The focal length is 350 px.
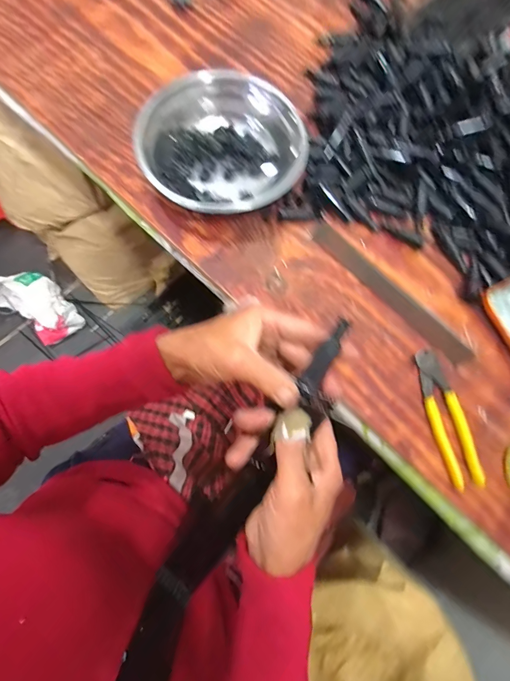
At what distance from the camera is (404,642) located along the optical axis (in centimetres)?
58.1

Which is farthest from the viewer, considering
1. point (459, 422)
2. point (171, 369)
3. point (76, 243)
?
point (76, 243)

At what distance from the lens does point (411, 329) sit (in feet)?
1.549

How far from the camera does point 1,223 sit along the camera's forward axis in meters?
1.224

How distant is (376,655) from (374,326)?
57.6cm

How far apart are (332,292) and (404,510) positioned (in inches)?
34.34

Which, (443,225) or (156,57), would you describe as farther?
(156,57)

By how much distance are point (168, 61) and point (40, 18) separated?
0.796ft

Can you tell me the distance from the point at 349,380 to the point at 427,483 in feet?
0.512

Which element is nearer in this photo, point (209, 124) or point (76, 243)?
point (209, 124)

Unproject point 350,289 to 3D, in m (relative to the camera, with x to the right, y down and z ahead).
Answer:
(0.132, -0.071, 0.485)

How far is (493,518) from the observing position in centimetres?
41.4

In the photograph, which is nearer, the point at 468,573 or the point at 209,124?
the point at 209,124

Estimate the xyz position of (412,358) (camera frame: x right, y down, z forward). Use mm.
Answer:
(206, 23, 457)

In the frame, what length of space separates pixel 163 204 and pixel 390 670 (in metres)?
0.824

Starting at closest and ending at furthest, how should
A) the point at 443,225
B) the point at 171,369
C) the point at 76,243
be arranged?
1. the point at 171,369
2. the point at 443,225
3. the point at 76,243

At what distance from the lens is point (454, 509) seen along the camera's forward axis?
42.4 centimetres

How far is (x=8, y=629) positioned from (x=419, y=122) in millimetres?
696

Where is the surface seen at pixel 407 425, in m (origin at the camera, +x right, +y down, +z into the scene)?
(0.189, 0.105, 0.432)

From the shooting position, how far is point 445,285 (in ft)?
1.612

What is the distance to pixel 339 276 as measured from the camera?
1.601 feet

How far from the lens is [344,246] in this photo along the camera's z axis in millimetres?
497

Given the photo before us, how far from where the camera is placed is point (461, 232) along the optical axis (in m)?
0.507
